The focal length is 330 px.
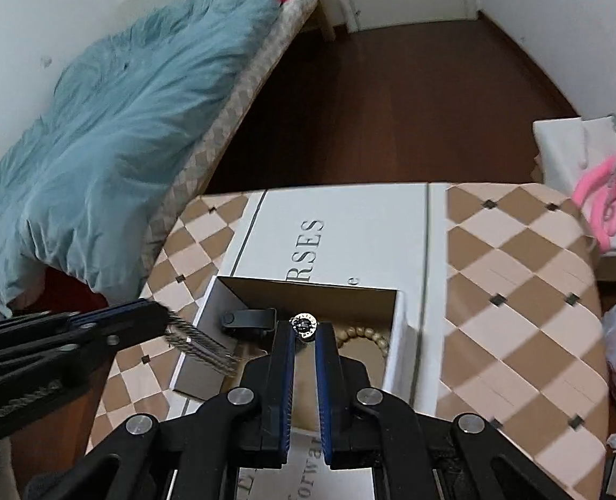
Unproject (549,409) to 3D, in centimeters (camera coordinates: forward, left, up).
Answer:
(20.5, -21.0, -13.9)

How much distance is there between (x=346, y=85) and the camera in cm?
149.2

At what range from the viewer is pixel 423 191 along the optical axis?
38.5 cm

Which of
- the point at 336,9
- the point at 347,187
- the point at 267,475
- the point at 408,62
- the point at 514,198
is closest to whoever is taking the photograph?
the point at 267,475

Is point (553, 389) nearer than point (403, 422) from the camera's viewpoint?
No

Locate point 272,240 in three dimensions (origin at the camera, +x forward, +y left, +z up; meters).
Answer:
(0.415, 0.044, 0.012)

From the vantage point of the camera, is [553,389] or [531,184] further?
[531,184]

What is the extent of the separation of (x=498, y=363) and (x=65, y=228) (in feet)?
1.88

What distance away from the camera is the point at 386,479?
0.05 m

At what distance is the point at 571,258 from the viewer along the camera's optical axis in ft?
0.89

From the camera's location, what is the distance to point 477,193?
35.7 centimetres

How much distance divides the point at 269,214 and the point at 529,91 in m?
1.39

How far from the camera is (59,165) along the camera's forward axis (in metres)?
0.44

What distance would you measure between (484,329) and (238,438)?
274 millimetres

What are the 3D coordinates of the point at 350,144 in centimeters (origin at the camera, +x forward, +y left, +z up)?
(120.9, -16.2, 40.3)

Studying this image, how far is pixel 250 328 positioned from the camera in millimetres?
291

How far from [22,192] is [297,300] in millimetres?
1015

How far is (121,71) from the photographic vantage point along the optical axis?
133.6cm

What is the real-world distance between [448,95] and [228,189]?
101.1cm

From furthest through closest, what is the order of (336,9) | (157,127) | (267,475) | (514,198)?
1. (336,9)
2. (157,127)
3. (514,198)
4. (267,475)

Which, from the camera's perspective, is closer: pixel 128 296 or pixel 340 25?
pixel 128 296

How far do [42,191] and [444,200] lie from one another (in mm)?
607

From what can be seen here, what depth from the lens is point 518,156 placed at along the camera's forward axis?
927 millimetres
